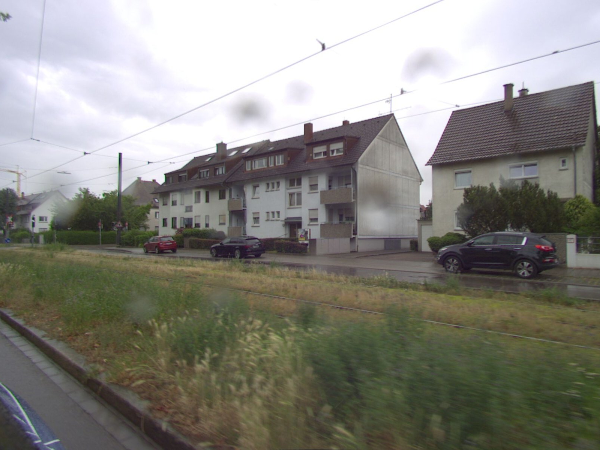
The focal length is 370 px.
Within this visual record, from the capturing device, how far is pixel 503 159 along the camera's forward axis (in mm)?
22091

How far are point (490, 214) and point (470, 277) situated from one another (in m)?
4.07

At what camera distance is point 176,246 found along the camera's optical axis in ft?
109

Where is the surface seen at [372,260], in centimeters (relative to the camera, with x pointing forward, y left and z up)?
(2439, -475, -223)

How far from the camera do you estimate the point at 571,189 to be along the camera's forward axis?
64.6 feet

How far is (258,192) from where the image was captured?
3812cm

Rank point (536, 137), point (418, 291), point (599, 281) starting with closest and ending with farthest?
point (418, 291) → point (599, 281) → point (536, 137)

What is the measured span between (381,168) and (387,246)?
21.4 ft

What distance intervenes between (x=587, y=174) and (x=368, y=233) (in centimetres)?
1495

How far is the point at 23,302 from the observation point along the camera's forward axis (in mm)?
7470

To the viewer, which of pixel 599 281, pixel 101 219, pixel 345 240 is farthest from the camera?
pixel 101 219

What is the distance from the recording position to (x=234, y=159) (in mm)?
46478

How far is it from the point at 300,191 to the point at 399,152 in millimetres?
9868

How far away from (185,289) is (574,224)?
1759 cm

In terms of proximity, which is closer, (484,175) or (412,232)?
(484,175)

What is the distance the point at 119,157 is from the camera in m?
47.1

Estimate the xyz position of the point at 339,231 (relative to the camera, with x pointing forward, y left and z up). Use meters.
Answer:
(29.84, -3.16, -0.53)

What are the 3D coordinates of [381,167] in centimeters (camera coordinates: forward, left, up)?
(3194, -701, 480)

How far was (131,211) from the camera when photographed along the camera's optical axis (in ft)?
222

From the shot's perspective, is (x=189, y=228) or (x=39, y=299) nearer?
(x=39, y=299)

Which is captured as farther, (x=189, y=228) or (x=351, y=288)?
(x=189, y=228)

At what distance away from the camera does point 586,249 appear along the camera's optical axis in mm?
16290

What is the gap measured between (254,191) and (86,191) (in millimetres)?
37563
